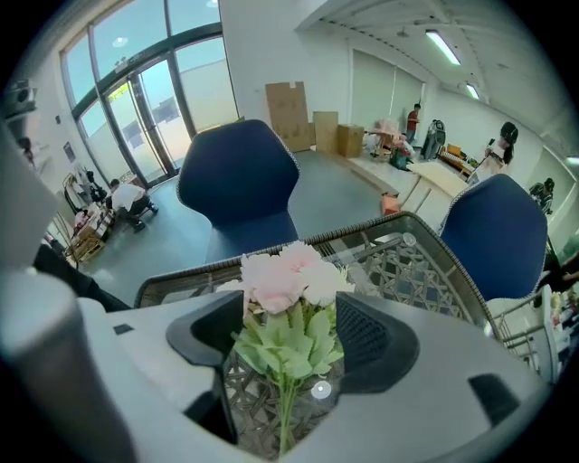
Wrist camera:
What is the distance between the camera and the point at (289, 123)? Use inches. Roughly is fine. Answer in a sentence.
Along the camera's viewing axis, the point at (289, 123) is 84 in out.
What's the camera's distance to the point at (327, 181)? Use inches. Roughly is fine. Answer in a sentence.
The distance between the lens and the point at (327, 181) is 70 in.
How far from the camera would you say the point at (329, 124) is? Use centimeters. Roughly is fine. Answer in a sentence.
From the lens, the point at (329, 124) is about 256 cm away.
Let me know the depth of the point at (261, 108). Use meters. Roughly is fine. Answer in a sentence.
The range from the camera to the point at (261, 108) is 2.04 m.
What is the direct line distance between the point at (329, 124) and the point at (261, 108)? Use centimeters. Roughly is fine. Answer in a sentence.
Between the point at (329, 124) and the point at (261, 108), the distance is 153 cm.
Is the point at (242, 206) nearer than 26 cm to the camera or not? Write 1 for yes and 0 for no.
0
